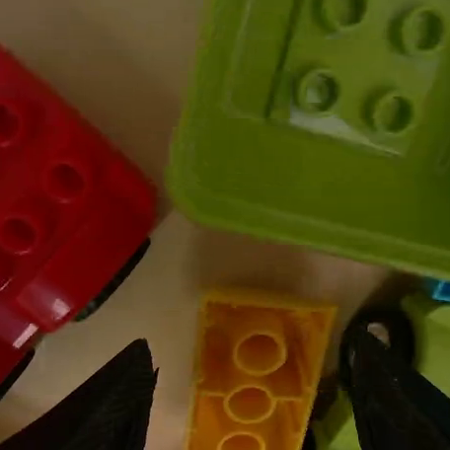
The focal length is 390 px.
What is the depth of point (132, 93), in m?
0.097
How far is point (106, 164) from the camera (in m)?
0.083
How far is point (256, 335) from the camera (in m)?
0.101
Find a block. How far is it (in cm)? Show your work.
Pixel: (261, 340)
Edge pixels: (195, 367), (318, 380)
Apparent span = sqrt((318 - 195)**2 + (380 - 367)**2) = 124 px
Physical span ~ 3.2 cm
Depth = focal length * physical span / apparent span = 390 * 3.2 / 124 = 10.1 cm
